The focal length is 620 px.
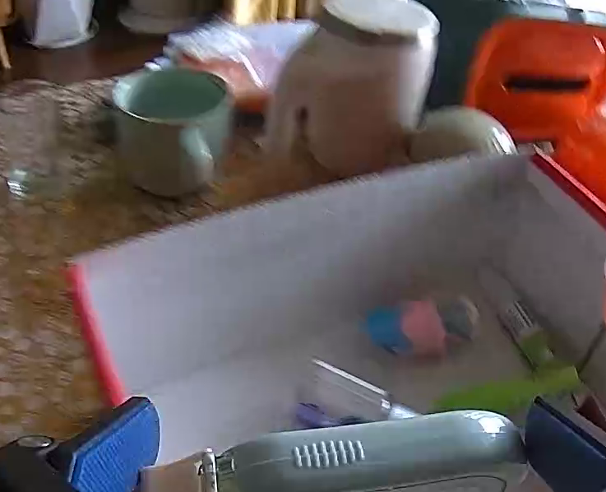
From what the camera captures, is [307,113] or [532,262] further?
[307,113]

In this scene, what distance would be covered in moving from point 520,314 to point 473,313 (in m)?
0.037

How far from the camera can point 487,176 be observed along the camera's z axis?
351 mm

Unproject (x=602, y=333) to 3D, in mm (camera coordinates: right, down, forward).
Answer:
(177, 52, 333)

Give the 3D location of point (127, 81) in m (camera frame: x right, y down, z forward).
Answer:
(-0.132, -0.122, 0.438)

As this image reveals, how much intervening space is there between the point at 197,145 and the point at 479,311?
0.215 meters

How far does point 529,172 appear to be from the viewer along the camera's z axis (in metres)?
0.360

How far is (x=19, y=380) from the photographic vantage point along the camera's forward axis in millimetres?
327

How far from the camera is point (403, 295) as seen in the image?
15.06 inches

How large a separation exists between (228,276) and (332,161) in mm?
213

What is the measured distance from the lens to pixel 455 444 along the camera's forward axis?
12.2 centimetres

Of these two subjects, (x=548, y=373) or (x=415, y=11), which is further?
(x=415, y=11)

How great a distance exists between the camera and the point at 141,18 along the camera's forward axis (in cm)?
178.7

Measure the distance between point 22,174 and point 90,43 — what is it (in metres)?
1.461

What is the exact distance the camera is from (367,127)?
45.7cm

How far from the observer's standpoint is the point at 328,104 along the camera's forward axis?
0.452 meters

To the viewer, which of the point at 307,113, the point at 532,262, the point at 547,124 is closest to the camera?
the point at 532,262

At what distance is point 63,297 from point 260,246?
15.8 centimetres

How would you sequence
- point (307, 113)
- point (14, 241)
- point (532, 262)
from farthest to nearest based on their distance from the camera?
1. point (307, 113)
2. point (14, 241)
3. point (532, 262)

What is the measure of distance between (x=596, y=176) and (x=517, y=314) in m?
0.170

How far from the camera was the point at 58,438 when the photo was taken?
0.993ft

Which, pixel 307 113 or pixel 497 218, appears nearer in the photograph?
pixel 497 218

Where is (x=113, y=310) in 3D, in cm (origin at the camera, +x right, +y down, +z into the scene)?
(-8.8, 3.0, 27.8)
